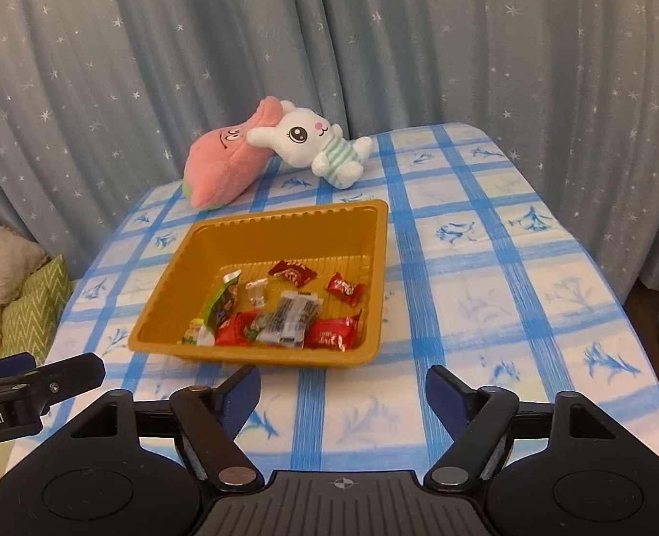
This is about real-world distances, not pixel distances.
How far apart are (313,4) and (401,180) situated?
41.6cm

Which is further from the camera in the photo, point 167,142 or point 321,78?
point 167,142

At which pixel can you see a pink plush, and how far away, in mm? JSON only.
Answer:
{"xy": [225, 162], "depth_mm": 580}

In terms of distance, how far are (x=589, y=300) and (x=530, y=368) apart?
0.119 meters

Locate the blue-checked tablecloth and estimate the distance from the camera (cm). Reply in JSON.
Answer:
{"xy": [490, 288], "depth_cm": 37.4}

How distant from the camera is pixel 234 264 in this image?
19.76 inches

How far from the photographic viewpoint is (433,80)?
729 mm

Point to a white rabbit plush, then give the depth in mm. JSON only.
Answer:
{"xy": [318, 143], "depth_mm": 545}

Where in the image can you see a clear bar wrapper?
(291, 320)

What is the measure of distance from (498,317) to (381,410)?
0.156 metres

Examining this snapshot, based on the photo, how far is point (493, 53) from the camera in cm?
65.8

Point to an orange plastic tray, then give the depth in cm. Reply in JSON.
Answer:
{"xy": [296, 216], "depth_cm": 44.3}

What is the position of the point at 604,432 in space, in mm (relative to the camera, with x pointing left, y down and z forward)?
(-64, 37, 60)

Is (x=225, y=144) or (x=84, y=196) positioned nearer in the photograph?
(x=225, y=144)

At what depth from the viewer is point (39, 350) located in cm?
74.1

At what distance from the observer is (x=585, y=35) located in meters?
0.602

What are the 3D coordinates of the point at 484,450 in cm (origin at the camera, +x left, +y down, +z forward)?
(-3.1, 3.6, 6.1)

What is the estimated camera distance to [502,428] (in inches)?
2.69

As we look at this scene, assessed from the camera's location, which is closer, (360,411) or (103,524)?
(103,524)

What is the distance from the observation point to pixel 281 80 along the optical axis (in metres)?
0.677

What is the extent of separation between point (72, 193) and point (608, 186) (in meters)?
1.624

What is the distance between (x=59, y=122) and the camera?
0.729 m

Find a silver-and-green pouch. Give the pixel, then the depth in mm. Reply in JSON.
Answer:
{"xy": [222, 303], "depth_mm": 416}
